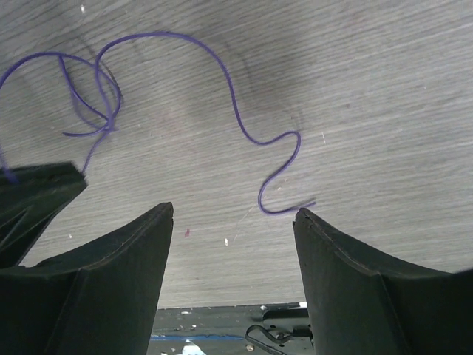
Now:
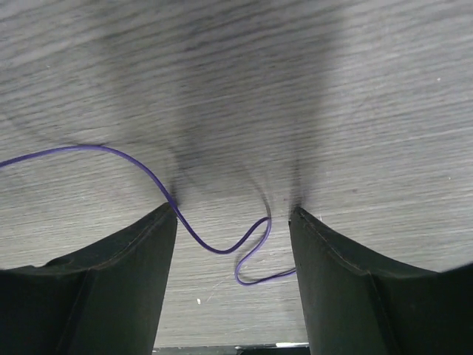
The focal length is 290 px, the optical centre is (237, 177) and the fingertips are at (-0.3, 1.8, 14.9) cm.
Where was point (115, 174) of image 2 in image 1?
[164, 100]
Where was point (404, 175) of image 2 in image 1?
[386, 87]
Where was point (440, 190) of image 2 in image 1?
[420, 101]
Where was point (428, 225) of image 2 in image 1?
[418, 141]
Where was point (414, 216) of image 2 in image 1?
[403, 131]
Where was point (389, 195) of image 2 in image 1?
[377, 109]
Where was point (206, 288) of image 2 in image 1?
[232, 224]
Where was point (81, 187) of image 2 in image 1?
[138, 115]
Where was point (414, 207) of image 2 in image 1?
[402, 121]
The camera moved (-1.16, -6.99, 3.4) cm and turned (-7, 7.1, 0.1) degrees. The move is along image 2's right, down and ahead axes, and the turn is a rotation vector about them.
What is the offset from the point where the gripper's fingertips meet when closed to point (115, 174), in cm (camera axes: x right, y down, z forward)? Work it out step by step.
Same point in image 1: (164, 100)
Lens distortion: small
Without the rotation = (164, 100) rotated by (7, -7.1, -0.1) degrees = (120, 57)
Parallax in y = 57 - 174 = -117 px
Pixels from centre = 57 - 177 = -120 px
Depth = (focal length * move down - pixels from centre * move ahead) / parallax = (290 * (-6.99) - (-120) * 3.4) / (-117) = (-2027.1 - (-408)) / (-117) = -1619.1 / (-117) = 13.8 cm
Right of the camera = (x - centre x) * depth / focal length = (115 - 237) * 13.8 / 290 = -5.8 cm
Down from the camera = (y - centre y) * depth / focal length = (174 - 177) * 13.8 / 290 = -0.1 cm
Offset = (right, down, depth) - fingertips = (-5.8, -0.1, 13.8) - (-0.3, 1.8, 14.9) = (-5.5, -1.9, -1.1) cm
Between the fingers? no
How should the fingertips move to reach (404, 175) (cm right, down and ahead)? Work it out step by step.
Same point in image 1: (386, 87)
Lens distortion: small
Without the rotation = (386, 87) rotated by (7, -7.1, -0.1) degrees = (348, 52)
Parallax in y = 52 - 175 = -123 px
Pixels from centre = 52 - 177 = -125 px
Depth = (focal length * move down - pixels from centre * move ahead) / parallax = (290 * (-6.99) - (-125) * 3.4) / (-123) = (-2027.1 - (-425)) / (-123) = -1602.1 / (-123) = 13.0 cm
Right of the camera = (x - centre x) * depth / focal length = (404 - 237) * 13.0 / 290 = 7.5 cm
Down from the camera = (y - centre y) * depth / focal length = (175 - 177) * 13.0 / 290 = -0.1 cm
Offset = (right, down, depth) - fingertips = (7.5, -0.1, 13.0) - (-0.3, 1.8, 14.9) = (7.8, -1.9, -1.9) cm
Between the fingers? no
